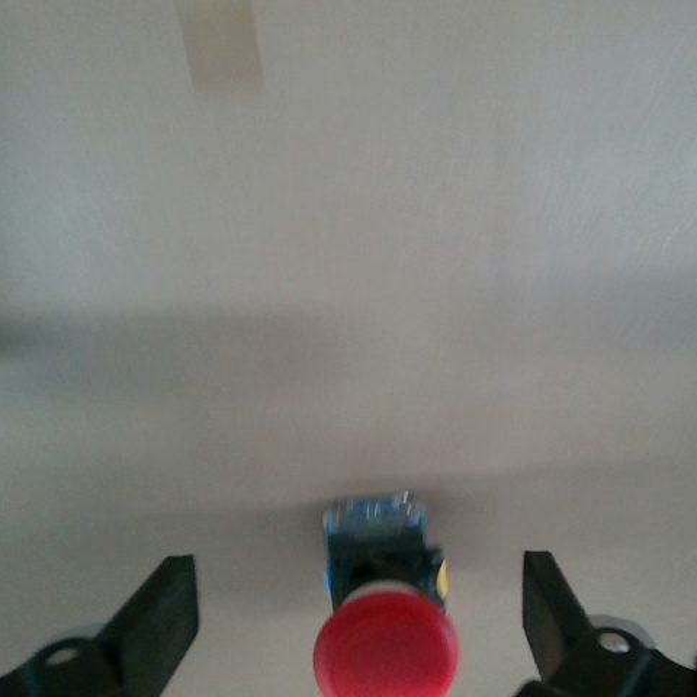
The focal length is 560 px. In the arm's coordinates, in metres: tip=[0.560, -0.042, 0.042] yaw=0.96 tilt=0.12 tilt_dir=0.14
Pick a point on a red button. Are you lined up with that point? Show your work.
Red button: pixel (386, 654)
Spot straight below the gripper: (362, 567)
Offset right in the picture ≈ 0.005 m
Offset up in the picture ≈ -0.011 m
Picture right, in the arm's axes = (cos(yaw), sin(yaw)) = (cos(0.96), sin(0.96)) = (0.574, 0.819)
Picture up, in the arm's axes = (-sin(yaw), cos(yaw)) = (-0.819, 0.574)
Move = offset right × picture right + offset up × picture up = 0.005 × (0.574, 0.819) + (-0.011) × (-0.819, 0.574) = (0.012, -0.002) m
Target = tip + move = (0.560, -0.042) + (0.012, -0.002) = (0.572, -0.044) m
Length of the move = √(0.012² + (-0.002)²) = 0.012 m
Lined up (within 0.02 m)? 0.012 < 0.02, so yes
